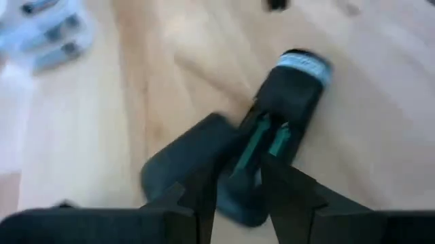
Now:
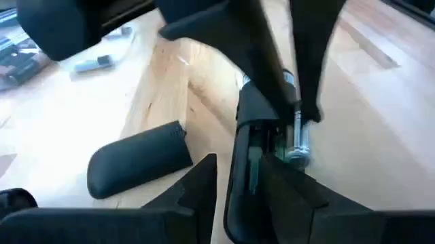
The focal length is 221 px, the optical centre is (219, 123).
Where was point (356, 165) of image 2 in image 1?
[344, 109]
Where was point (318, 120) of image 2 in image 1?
moved
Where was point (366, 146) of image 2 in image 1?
[349, 91]
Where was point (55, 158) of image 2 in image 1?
[73, 165]
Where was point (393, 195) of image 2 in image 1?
[374, 126]
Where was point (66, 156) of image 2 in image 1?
[84, 160]
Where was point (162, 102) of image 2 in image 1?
[157, 84]
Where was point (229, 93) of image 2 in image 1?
[220, 63]
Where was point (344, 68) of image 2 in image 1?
[316, 19]
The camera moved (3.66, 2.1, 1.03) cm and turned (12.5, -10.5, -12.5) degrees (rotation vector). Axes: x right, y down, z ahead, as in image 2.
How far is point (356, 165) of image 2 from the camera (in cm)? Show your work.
In image 1: (344, 109)
Lens distortion: small
Corrected for the turn = (344, 109) rotated by (-12.5, 10.5, 12.5) degrees = (403, 196)
Parallax in x = 403 - 356 = 47 px
Pixels from centre = 403 - 219 = 184 px
Depth = (focal length · move right - pixels from centre · move ahead) / parallax = (221 · 3.66 - 184 · 1.03) / 47 = (808.86 - 189.52) / 47 = 619.34 / 47 = 13.2 cm
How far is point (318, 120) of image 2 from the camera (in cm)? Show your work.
In image 1: it moved, so can't triangulate
Depth ≈ 11.5 cm
